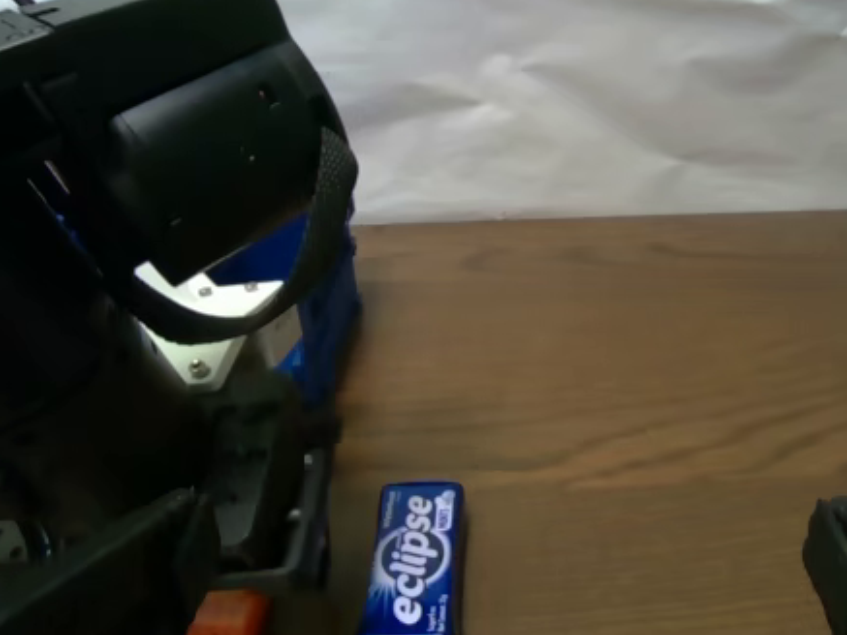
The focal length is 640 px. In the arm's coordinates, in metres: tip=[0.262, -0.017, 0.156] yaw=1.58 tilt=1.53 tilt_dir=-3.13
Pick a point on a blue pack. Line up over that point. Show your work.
Blue pack: at (417, 558)
Where the gripper would land: below the picture
Gap right in the picture ≈ -0.047 m
Gap up in the picture ≈ 0.101 m
Picture right, in the arm's axes = (cos(yaw), sin(yaw)) = (cos(1.58), sin(1.58)) = (-0.009, 1.000)
Picture up, in the arm's axes = (-sin(yaw), cos(yaw)) = (-1.000, -0.009)
Move = gap right * picture right + gap up * picture up = -0.047 * (-0.009, 1.000) + 0.101 * (-1.000, -0.009) = (-0.101, -0.048) m
Target = tip + move = (0.262, -0.017) + (-0.101, -0.048) = (0.161, -0.065) m
Length of the move = sqrt((-0.101)^2 + (-0.048)^2) = 0.112 m
Lined up before the move (within 0.02 m)? 0.112 >= 0.02, so no
